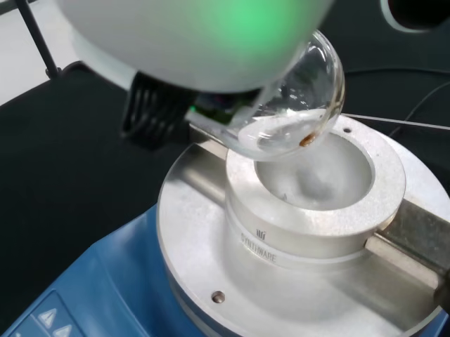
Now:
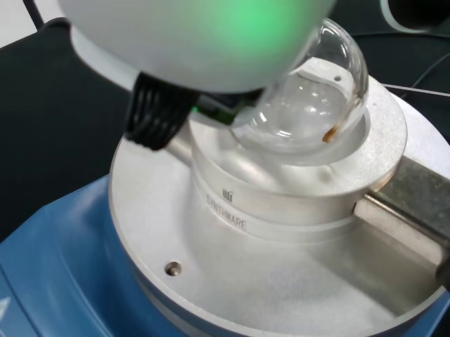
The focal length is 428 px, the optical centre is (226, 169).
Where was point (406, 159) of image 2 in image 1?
[405, 201]
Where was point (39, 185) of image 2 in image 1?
[75, 220]
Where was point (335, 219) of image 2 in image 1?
[349, 252]
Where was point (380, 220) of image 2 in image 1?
[387, 253]
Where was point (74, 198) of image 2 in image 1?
[120, 235]
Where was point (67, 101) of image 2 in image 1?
[94, 140]
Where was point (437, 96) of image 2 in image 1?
[429, 128]
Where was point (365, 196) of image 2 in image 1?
[375, 234]
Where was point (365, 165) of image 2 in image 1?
[373, 208]
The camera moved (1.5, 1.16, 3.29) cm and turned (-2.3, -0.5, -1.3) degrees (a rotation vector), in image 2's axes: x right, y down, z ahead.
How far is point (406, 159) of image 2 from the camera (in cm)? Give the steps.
Match in image 1: (405, 201)
Lens distortion: small
Without the rotation = (405, 201) rotated by (2.3, 0.5, 1.3) degrees = (408, 188)
Disparity in y = 188 - 159 = 29 px
Pixels from centre = 188 - 169 = 19 px
Depth = (focal length · move down - pixels from centre · move ahead) / disparity = (428 · 1.16 - 19 · 3.29) / 29 = (496.48 - 62.51) / 29 = 433.97 / 29 = 15.0 cm
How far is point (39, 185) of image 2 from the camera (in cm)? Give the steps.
Match in image 1: (75, 220)
Lens distortion: small
Without the rotation = (75, 220) rotated by (2.3, 0.5, 1.3) degrees = (79, 199)
Disparity in x = 79 - 39 = 40 px
Pixels from centre = 79 - 226 = -147 px
Depth = (focal length · move right - pixels from centre · move ahead) / disparity = (428 · 1.5 - (-147) · 3.29) / 40 = (642 - (-483.63)) / 40 = 1125.63 / 40 = 28.1 cm
